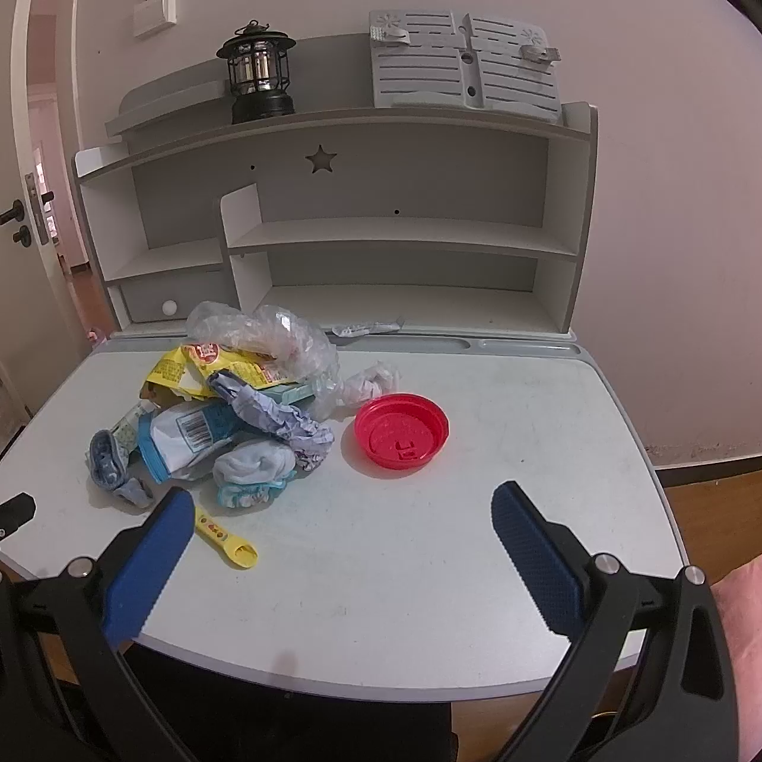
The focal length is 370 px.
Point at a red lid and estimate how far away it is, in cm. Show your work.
Position in the image: (399, 429)
Opposite edges: (354, 431), (448, 431)
Apparent size = 448 - 354 = 94 px
Actual size: about 8.9 cm
Distance = focal length * actual size / apparent size = 370 * 8.9 / 94 = 35.0 cm
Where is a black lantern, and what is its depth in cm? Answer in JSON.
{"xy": [260, 100], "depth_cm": 36.7}
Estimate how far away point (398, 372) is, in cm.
42.5
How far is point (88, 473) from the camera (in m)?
0.328
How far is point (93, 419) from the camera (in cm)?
40.0
